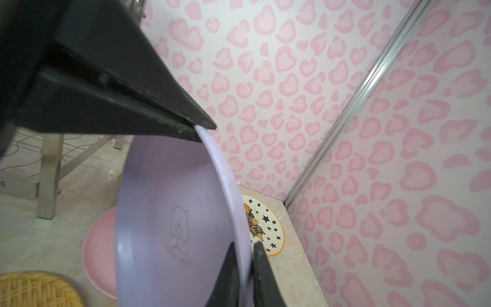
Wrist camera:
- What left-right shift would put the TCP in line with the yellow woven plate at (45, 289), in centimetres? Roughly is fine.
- That's 26 centimetres to the left.
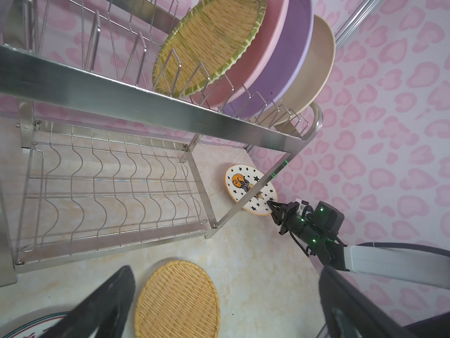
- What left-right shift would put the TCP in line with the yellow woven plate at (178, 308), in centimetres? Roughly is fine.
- That's 10 centimetres to the left.
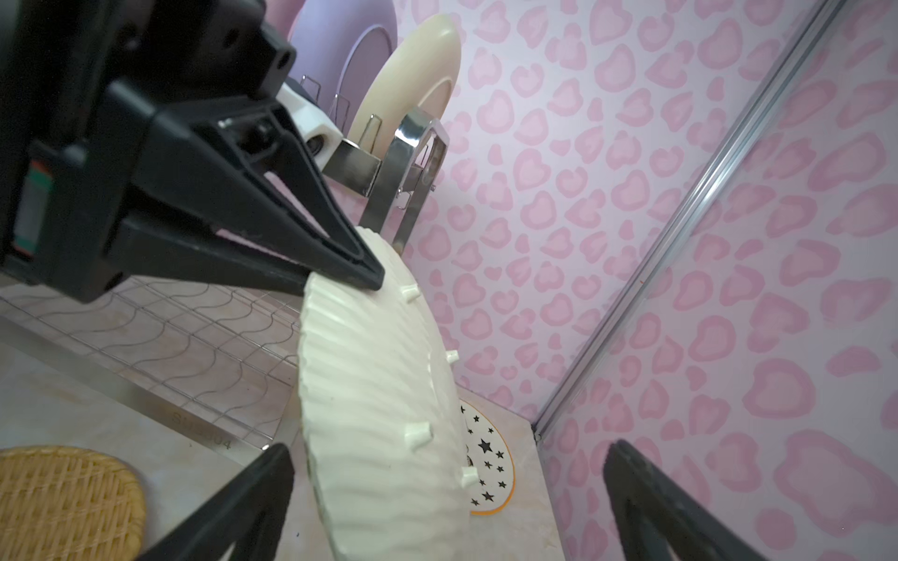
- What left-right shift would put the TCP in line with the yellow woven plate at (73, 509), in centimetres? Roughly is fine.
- That's 31 centimetres to the left.
